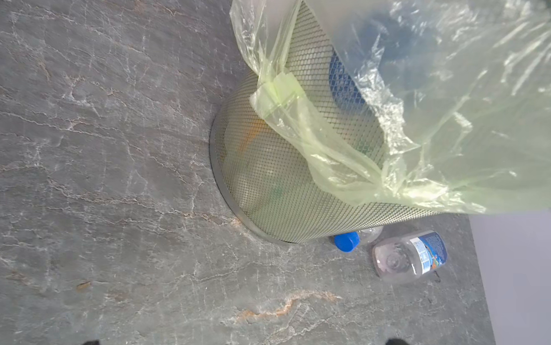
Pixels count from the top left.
camera-nearest of the surface at (133,159) and the surface at (314,133): The surface at (314,133)
nearer of the surface at (341,342) and the surface at (58,107): The surface at (58,107)
estimated 3D distance, the surface at (133,159) to the surface at (58,107): 0.08 metres
est. distance the surface at (13,81) to the surface at (445,207): 0.36 metres
